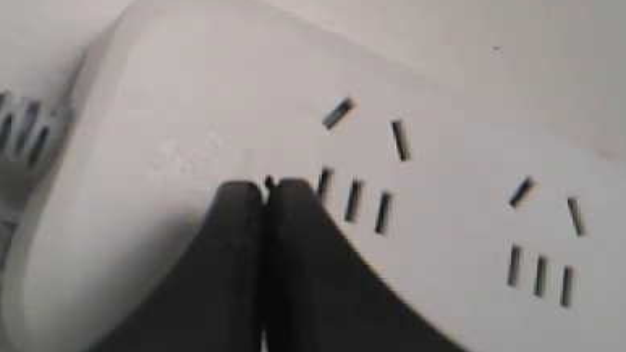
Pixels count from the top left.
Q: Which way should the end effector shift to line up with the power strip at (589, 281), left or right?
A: right
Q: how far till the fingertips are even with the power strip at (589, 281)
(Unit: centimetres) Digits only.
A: 3.4
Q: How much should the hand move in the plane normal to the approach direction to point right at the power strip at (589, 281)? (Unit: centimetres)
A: right by 6.5 / down by 2.6
